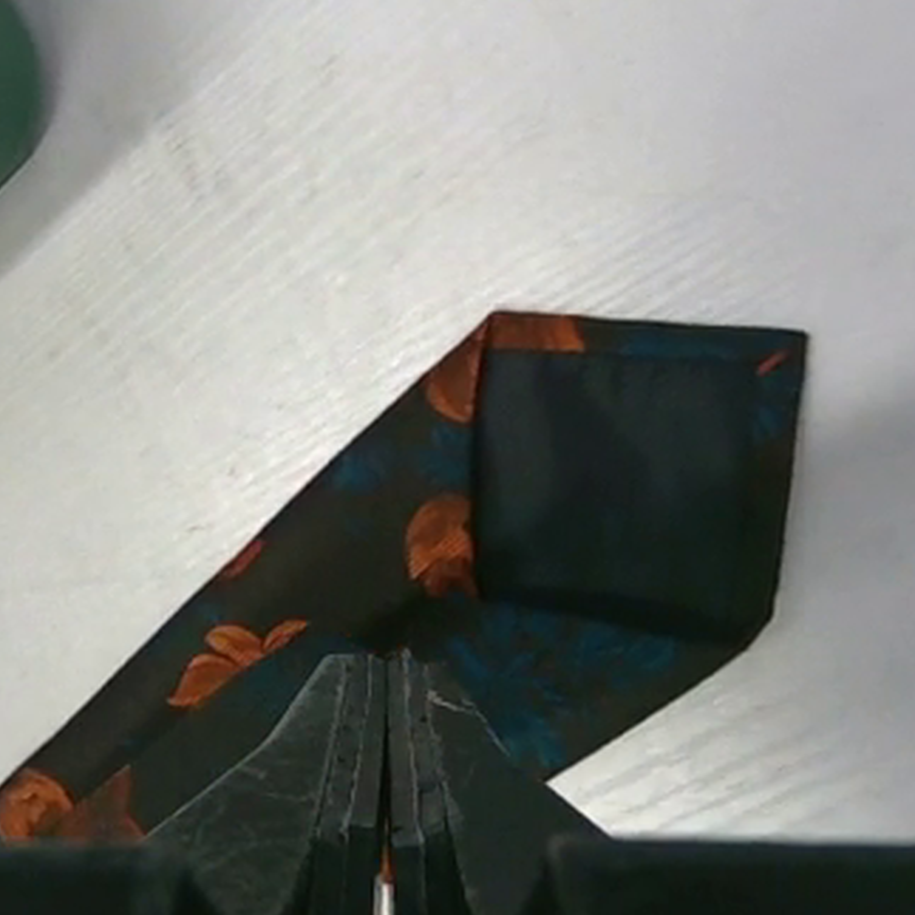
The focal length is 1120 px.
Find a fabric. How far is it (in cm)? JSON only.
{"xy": [556, 522], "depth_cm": 20.7}
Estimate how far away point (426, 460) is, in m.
0.216
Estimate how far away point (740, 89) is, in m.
0.188
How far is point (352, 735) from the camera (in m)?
0.109
